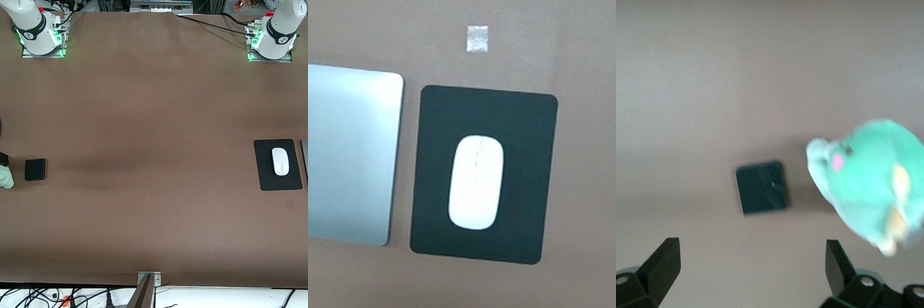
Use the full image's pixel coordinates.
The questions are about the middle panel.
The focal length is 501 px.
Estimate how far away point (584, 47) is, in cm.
57.8
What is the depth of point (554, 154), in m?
0.597
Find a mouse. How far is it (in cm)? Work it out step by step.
Location: (476, 183)
Opposite edges: (471, 228), (481, 136)
Apparent span = √((481 - 471)² + (228 - 136)²) = 93 px
Actual span ≈ 11.3 cm
Depth = focal length · actual span / apparent span = 501 · 11.3 / 93 = 60.9 cm
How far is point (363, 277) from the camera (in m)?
0.636
